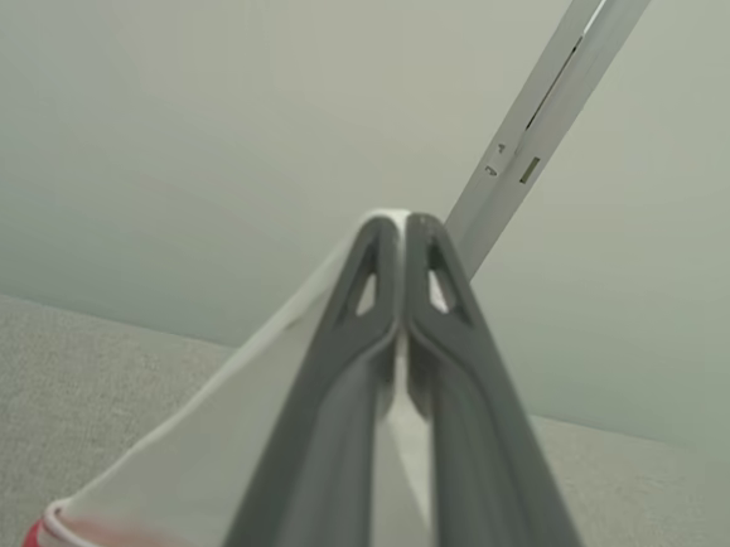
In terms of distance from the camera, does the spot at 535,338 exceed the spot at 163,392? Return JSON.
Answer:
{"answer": true}
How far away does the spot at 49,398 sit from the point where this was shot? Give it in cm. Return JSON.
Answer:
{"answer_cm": 36.6}
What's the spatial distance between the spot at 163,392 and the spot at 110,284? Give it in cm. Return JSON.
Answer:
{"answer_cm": 32.0}
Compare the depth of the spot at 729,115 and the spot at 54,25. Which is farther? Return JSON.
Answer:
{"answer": "spot at 729,115"}
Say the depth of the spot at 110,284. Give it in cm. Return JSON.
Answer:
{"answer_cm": 68.4}
